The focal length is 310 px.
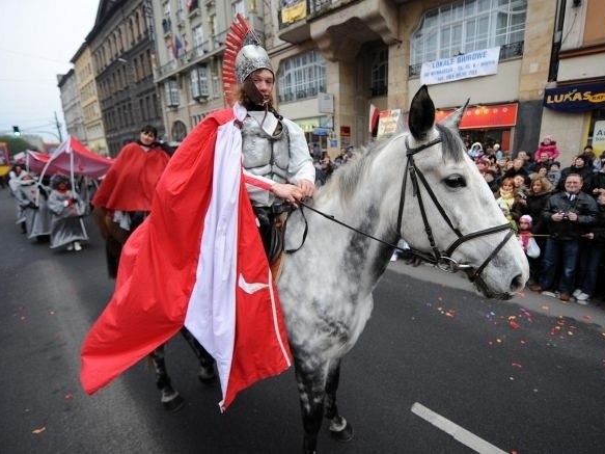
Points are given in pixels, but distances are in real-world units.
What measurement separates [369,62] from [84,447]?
60.9 ft

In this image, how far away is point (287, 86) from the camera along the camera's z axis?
776 inches

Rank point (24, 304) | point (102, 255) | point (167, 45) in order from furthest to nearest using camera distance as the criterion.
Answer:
1. point (167, 45)
2. point (102, 255)
3. point (24, 304)

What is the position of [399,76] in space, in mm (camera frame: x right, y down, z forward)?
(4298, -6681, 13858)

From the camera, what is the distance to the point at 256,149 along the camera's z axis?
83.6 inches

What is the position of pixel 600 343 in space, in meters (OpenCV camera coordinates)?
(3.58, 1.39, 3.70)

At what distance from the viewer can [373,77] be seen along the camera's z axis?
1704 centimetres

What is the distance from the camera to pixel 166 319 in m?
2.06

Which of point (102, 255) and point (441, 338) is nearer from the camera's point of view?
point (441, 338)

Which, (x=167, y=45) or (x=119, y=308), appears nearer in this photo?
(x=119, y=308)

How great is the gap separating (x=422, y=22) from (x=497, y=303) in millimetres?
12790

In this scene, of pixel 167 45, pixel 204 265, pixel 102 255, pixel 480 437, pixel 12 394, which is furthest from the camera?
pixel 167 45

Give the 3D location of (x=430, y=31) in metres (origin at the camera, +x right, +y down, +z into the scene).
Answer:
(5.22, -7.97, 12.72)

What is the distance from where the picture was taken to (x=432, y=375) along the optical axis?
323 cm

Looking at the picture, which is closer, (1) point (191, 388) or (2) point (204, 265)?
(2) point (204, 265)

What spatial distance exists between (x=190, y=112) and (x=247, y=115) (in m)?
30.1

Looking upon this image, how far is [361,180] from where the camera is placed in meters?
1.84

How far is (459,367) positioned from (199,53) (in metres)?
29.3

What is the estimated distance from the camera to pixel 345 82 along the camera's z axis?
16429mm

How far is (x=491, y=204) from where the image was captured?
1486mm

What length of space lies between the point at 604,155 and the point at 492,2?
830cm

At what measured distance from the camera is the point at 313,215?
2.05m

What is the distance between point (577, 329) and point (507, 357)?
1380mm
